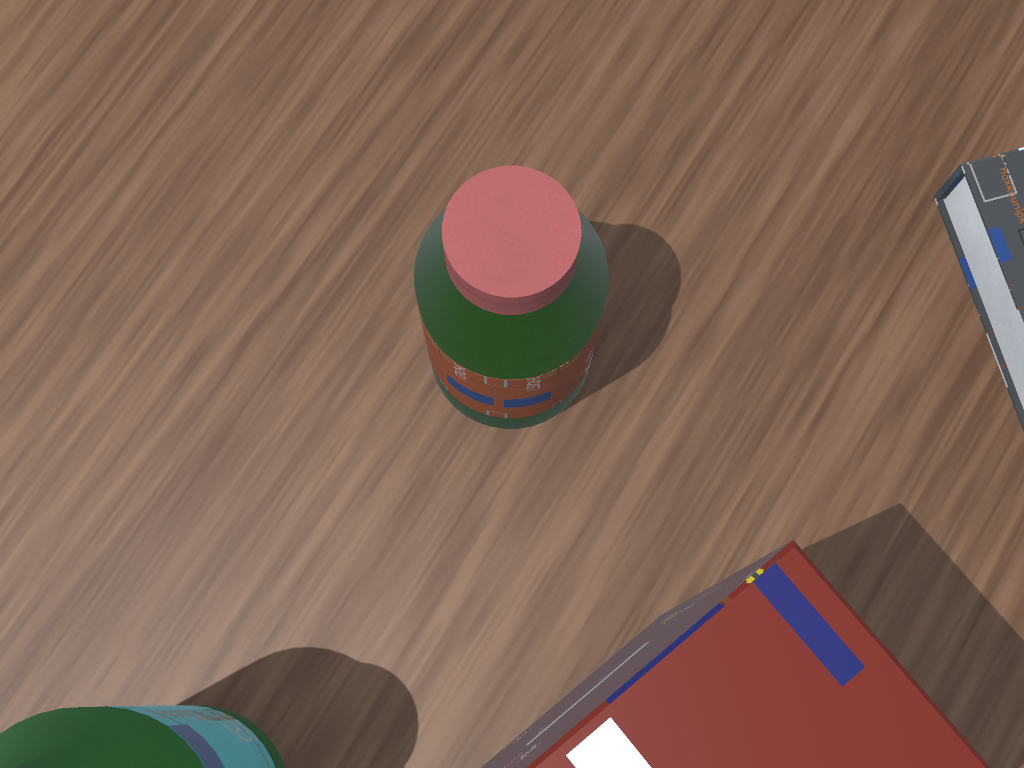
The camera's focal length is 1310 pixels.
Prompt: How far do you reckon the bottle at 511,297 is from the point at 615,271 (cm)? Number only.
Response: 11.0

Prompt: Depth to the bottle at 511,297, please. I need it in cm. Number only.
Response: 27.8

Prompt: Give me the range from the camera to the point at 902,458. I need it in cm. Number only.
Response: 37.0

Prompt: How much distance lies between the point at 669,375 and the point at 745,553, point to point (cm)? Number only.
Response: 5.4

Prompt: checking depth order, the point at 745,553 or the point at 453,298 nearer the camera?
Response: point at 453,298

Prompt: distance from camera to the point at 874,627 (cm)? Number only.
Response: 35.9

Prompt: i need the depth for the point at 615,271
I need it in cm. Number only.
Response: 38.3

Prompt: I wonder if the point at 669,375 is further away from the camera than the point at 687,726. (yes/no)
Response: Yes

